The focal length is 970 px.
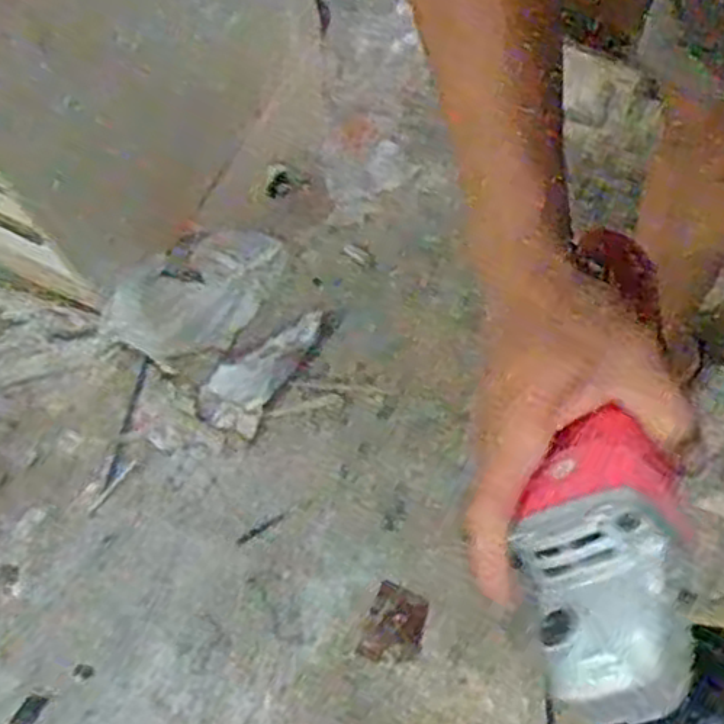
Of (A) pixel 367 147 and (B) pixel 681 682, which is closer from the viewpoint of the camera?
(B) pixel 681 682

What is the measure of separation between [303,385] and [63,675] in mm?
389

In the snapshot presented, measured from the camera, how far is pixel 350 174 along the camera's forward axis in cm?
118.9

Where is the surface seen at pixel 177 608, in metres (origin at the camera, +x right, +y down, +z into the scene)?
(-0.192, 0.260, 1.038)

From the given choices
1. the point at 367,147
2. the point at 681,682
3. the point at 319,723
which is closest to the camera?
the point at 681,682

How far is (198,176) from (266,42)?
0.189 meters

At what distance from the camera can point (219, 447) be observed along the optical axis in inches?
43.24

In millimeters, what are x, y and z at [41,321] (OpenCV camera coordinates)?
(-359, -45, 1139)

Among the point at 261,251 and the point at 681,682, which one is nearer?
the point at 681,682

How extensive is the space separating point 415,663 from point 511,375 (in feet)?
1.108

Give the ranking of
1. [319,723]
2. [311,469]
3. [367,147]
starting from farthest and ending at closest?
[367,147], [311,469], [319,723]

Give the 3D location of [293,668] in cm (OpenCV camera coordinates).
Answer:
(-6.9, 31.7, 100.4)

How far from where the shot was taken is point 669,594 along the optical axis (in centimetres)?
35.4

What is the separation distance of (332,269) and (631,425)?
2.545 feet

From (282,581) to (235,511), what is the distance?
93mm

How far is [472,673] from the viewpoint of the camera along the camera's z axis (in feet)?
3.244

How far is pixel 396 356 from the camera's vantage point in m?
1.119

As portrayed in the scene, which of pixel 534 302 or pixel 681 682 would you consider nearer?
pixel 681 682

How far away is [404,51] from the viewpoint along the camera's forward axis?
123.3 cm

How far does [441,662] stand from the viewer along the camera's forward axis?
39.19 inches

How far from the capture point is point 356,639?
1.013 m

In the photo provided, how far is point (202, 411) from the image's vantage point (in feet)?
3.604

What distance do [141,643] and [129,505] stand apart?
5.84 inches
